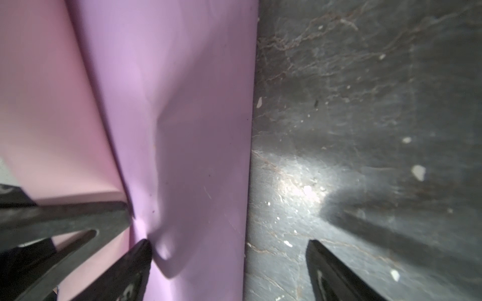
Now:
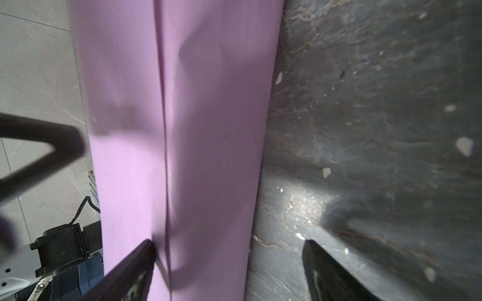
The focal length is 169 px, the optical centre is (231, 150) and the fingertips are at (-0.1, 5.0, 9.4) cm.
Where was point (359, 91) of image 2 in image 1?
[331, 120]
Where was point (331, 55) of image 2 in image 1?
[305, 85]
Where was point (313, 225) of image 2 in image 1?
[298, 234]
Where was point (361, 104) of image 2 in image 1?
[333, 131]
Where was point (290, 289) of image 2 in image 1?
[283, 287]
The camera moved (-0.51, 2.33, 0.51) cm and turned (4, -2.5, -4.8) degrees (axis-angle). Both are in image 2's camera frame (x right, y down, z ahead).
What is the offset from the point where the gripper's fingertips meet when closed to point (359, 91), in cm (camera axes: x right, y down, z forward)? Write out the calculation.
Match in image 1: (331, 120)
Lens distortion: small
Without the rotation = (331, 120) rotated by (-4, 2.5, 4.8) degrees = (342, 140)
Parallax in y = 140 - 91 = 49 px
Pixels from centre = 140 - 150 = -10 px
Depth = (focal length · move down - pixels from centre · move ahead) / parallax = (169 · 2.33 - (-10) · 0.51) / 49 = (393.77 - (-5.1)) / 49 = 398.87 / 49 = 8.1 cm
Right of the camera = (x - centre x) · depth / focal length = (359 - 231) · 8.1 / 169 = 6.1 cm
Down from the camera = (y - centre y) · depth / focal length = (91 - 150) · 8.1 / 169 = -2.8 cm
From the fingertips = (right, down, depth) - fingertips = (6.1, -2.8, 8.1) - (-0.1, 5.0, 9.4) = (6.2, -7.8, -1.3) cm
Between the fingers? no
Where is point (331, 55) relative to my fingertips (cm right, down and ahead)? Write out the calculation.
Match in image 1: (305, 85)
Lens distortion: small
Without the rotation = (305, 85) rotated by (-4, 2.5, 4.8) degrees = (317, 104)
Parallax in y = 104 - 55 = 49 px
Pixels from centre = 104 - 150 = -46 px
Depth = (focal length · move down - pixels from centre · move ahead) / parallax = (169 · 2.33 - (-46) · 0.51) / 49 = (393.77 - (-23.46)) / 49 = 417.23 / 49 = 8.5 cm
Right of the camera ≈ 5.1 cm
Down from the camera ≈ -4.5 cm
From the fingertips = (right, down, depth) - fingertips = (5.1, -4.5, 8.5) - (-0.1, 5.0, 9.4) = (5.2, -9.5, -0.9) cm
Between the fingers? no
